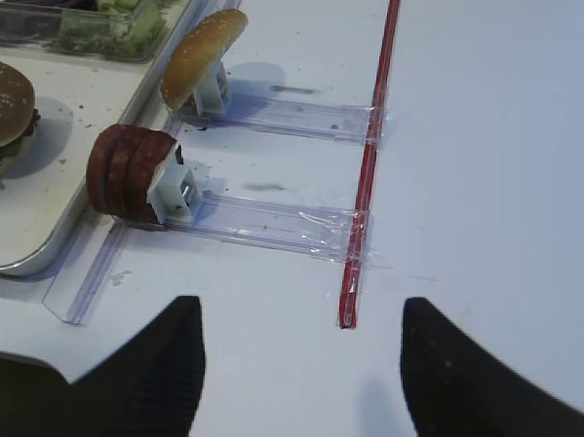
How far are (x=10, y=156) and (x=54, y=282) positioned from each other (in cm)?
11.5

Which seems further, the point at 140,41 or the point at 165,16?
the point at 165,16

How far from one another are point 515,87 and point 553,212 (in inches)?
5.32

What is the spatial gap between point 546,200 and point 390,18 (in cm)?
24.8

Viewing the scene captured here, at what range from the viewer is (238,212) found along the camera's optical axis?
34.9 centimetres

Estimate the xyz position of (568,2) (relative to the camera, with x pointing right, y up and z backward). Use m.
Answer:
(0.287, 0.224, -0.483)

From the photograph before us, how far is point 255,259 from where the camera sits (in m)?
0.327

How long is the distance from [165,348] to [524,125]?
1.241ft

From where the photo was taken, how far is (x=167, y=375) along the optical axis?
0.096 meters

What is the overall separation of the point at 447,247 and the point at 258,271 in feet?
0.425

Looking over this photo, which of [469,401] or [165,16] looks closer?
[469,401]

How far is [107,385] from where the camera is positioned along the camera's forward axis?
80 mm

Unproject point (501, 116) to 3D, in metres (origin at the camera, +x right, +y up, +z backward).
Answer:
(0.176, 0.086, -0.395)

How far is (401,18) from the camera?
0.477m

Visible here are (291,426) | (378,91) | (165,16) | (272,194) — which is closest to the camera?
(291,426)

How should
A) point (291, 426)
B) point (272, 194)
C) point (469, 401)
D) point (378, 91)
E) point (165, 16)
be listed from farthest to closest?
point (165, 16) → point (378, 91) → point (272, 194) → point (291, 426) → point (469, 401)

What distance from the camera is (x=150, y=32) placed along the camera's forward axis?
44.3cm

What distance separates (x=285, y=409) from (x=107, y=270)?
5.92 inches

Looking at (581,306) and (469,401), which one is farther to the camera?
(581,306)

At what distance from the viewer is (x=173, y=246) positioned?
1.099 ft

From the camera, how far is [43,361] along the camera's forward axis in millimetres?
294

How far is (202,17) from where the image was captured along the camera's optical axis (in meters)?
0.485

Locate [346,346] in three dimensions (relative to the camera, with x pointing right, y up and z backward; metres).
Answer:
(0.033, -0.078, -0.291)
